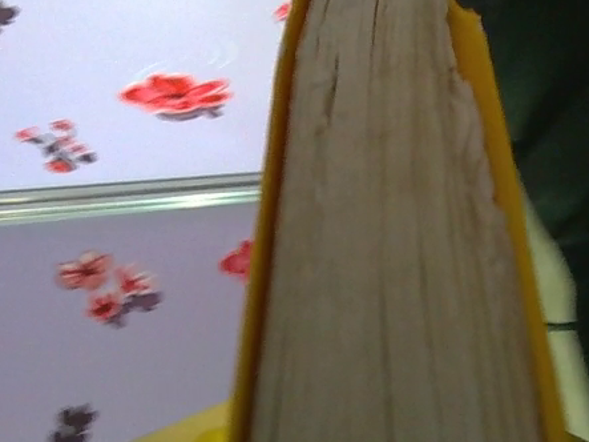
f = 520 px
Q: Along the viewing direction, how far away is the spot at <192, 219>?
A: 30.9in
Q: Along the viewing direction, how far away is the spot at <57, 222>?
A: 30.0in
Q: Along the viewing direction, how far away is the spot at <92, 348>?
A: 27.5in
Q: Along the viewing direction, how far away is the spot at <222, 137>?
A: 27.5in
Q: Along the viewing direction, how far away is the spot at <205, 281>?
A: 29.5in
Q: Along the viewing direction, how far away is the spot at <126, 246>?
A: 29.8in
